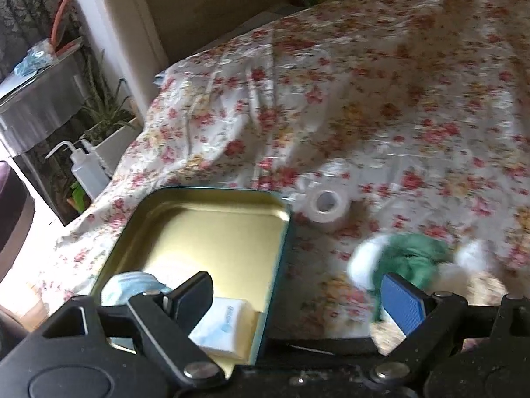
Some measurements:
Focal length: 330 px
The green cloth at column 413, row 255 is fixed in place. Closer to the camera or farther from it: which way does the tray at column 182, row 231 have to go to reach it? Closer
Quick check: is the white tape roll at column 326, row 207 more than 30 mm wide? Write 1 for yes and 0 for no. 1
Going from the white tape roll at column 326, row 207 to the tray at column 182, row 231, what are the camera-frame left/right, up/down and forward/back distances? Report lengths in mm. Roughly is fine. Left 167 mm; down 30 mm; forward 29 mm
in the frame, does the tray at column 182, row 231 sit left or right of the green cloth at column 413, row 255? Left
